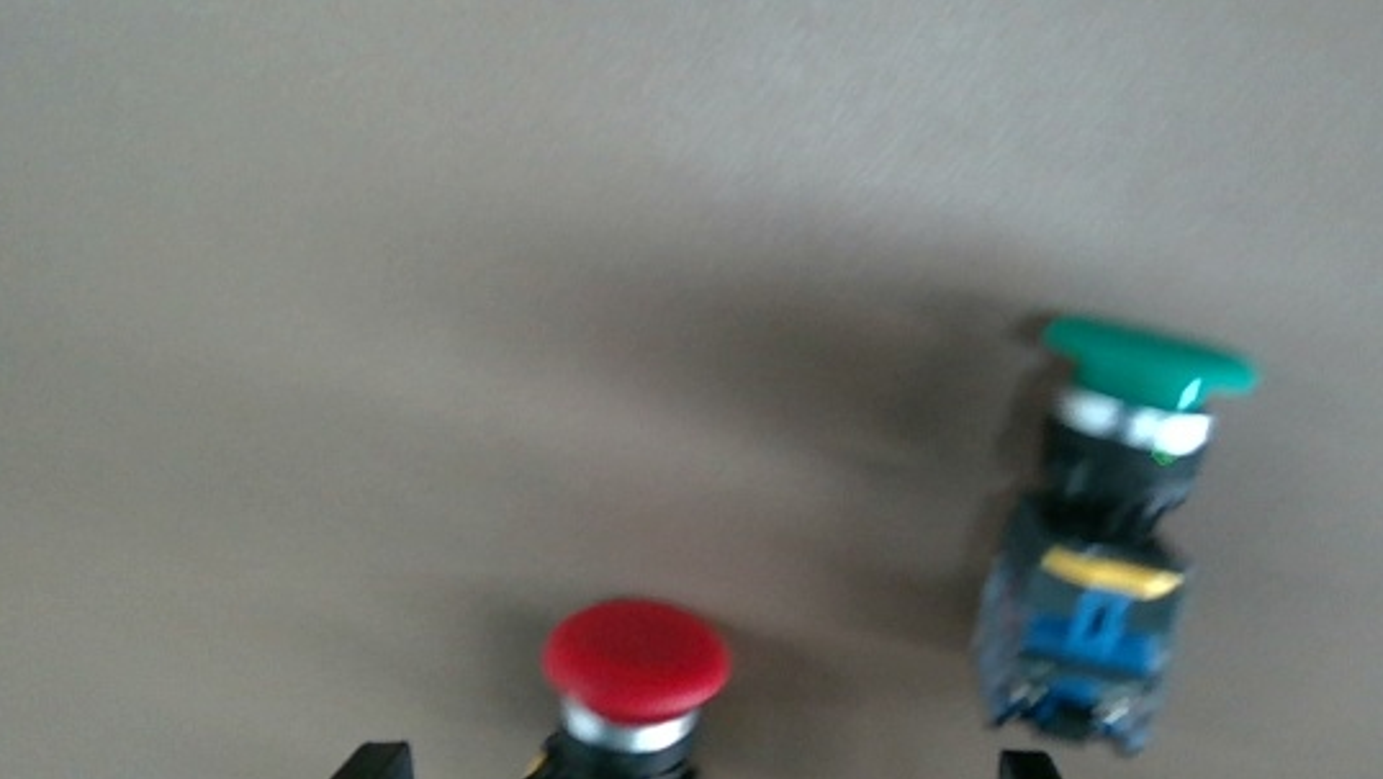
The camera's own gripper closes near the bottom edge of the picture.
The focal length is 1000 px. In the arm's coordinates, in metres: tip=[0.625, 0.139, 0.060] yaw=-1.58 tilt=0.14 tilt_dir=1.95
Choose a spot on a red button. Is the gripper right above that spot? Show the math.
Red button: pixel (638, 659)
Spot straight below the gripper: (767, 625)
Gap right in the picture ≈ -0.024 m
Gap up in the picture ≈ 0.001 m
Picture right, in the arm's axes = (cos(yaw), sin(yaw)) = (cos(-1.58), sin(-1.58)) = (-0.009, -1.000)
Picture up, in the arm's axes = (-sin(yaw), cos(yaw)) = (1.000, -0.009)
Move = gap right × picture right + gap up × picture up = -0.024 × (-0.009, -1.000) + 0.001 × (1.000, -0.009) = (0.001, 0.024) m
New position = tip + move = (0.625, 0.139) + (0.001, 0.024) = (0.626, 0.163) m
Distance to move = √(0.001² + 0.024²) = 0.024 m
Lined up (within 0.02 m)? 0.024 ≥ 0.02, so no
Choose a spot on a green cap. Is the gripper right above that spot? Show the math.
Green cap: pixel (1124, 363)
Spot straight below the gripper: (767, 625)
Gap right in the picture ≈ 0.069 m
Gap up in the picture ≈ 0.065 m
Picture right, in the arm's axes = (cos(yaw), sin(yaw)) = (cos(-1.58), sin(-1.58)) = (-0.009, -1.000)
Picture up, in the arm's axes = (-sin(yaw), cos(yaw)) = (1.000, -0.009)
Move = gap right × picture right + gap up × picture up = 0.069 × (-0.009, -1.000) + 0.065 × (1.000, -0.009) = (0.064, -0.070) m
New position = tip + move = (0.625, 0.139) + (0.064, -0.070) = (0.689, 0.069) m
Distance to move = √(0.064² + (-0.070)²) = 0.095 m
Lined up (within 0.02 m)? 0.095 ≥ 0.02, so no
